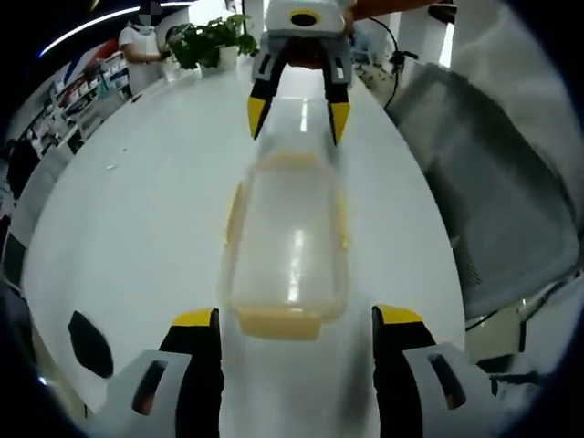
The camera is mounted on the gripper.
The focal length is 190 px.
Would you mind estimating how wide the food container located at x=285, y=276 is? Tell me briefly. Looks like 12 centimetres.
